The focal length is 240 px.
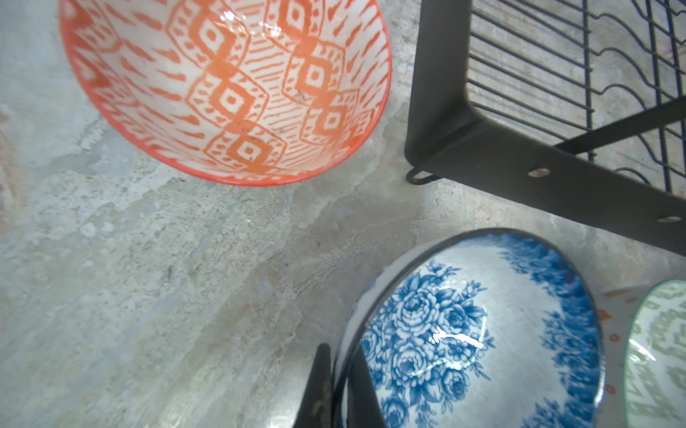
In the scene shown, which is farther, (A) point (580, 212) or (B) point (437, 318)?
(A) point (580, 212)

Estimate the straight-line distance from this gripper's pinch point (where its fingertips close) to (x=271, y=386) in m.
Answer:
0.056

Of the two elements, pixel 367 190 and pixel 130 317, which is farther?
pixel 367 190

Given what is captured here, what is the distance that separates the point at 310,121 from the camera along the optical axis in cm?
13.9

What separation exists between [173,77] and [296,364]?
0.151 m

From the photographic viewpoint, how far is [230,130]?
13.0 cm

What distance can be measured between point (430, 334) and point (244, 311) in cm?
9.9

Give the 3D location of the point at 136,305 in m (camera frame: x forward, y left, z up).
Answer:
(0.117, 0.098, -0.039)

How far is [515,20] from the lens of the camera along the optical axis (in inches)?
8.57

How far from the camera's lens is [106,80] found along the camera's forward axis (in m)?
0.082

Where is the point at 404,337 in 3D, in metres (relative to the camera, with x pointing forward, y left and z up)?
(0.124, -0.035, -0.057)

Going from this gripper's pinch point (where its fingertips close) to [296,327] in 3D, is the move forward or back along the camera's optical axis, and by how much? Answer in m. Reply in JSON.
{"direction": "forward", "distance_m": 0.040}

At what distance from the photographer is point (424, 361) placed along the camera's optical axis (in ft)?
0.411

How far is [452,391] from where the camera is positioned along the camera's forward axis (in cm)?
12.4

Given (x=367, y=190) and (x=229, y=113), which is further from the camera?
(x=367, y=190)

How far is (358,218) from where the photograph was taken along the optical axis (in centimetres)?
15.3

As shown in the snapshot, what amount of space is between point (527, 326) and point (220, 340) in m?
0.154

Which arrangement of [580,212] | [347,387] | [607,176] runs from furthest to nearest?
1. [580,212]
2. [607,176]
3. [347,387]

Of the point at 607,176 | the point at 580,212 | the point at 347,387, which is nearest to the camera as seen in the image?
the point at 347,387

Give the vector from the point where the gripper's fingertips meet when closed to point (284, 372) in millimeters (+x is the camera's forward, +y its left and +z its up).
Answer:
(35, 28, -26)

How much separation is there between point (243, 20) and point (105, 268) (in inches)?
5.44

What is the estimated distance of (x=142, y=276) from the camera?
0.391 ft

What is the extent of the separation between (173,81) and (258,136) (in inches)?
1.75

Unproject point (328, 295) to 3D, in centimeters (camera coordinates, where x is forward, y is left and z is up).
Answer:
(14.1, 0.5, -4.1)

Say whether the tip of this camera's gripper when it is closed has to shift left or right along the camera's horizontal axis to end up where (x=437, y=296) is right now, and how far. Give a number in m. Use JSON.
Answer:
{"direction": "right", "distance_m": 0.053}

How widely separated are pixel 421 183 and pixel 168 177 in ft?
0.503

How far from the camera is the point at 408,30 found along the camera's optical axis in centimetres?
18.5
